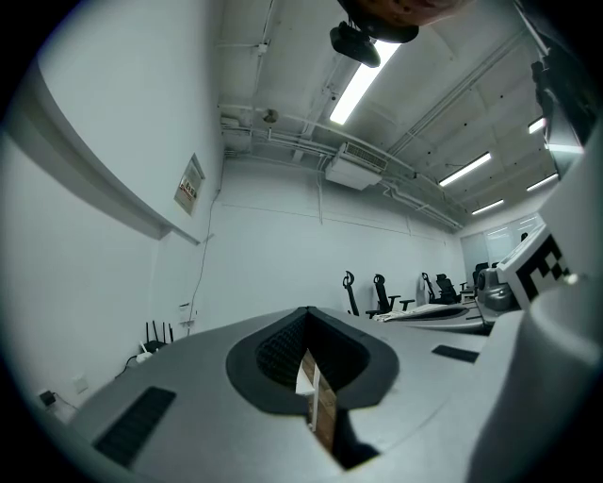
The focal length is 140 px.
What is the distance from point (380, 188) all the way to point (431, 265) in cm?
249.6

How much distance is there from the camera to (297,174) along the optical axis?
7.734ft

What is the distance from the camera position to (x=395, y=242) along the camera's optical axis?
8.876 ft

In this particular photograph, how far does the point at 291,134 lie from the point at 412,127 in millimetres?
1943

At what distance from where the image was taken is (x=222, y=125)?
1.438 metres

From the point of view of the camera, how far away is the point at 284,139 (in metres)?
1.807

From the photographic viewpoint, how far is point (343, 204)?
2510 millimetres

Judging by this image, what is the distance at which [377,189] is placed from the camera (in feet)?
9.592

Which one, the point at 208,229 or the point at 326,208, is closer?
the point at 208,229

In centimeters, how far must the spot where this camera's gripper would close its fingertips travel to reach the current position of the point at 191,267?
190.2

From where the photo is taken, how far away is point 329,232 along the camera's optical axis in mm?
2275

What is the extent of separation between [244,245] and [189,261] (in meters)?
0.711

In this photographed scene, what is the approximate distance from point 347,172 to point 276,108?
4.555ft

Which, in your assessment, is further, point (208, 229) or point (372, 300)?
point (372, 300)

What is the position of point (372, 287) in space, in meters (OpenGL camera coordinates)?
(1.213, -0.822, -2.279)

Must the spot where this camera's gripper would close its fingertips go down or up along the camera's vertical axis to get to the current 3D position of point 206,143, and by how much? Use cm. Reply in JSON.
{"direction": "up", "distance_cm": 113.0}

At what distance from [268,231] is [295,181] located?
0.999m

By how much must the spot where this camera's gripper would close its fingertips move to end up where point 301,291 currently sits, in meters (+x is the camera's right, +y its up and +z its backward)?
(-0.022, -0.668, -1.806)

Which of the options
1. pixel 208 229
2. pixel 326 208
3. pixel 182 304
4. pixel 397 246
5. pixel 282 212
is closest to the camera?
pixel 182 304

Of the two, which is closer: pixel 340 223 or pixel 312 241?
pixel 312 241

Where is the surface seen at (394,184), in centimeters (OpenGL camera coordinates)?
(174.9, 106.9, -236.5)

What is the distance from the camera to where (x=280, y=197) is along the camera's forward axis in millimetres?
2168

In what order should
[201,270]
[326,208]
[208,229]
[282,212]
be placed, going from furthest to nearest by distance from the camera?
[326,208] → [282,212] → [208,229] → [201,270]

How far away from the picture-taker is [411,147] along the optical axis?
6.783ft

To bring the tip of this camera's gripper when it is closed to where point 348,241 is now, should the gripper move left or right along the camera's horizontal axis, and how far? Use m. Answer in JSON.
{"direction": "right", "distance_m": 0.755}

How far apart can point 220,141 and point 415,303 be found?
468.4cm

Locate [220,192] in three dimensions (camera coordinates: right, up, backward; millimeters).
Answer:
(-1224, 706, -1906)
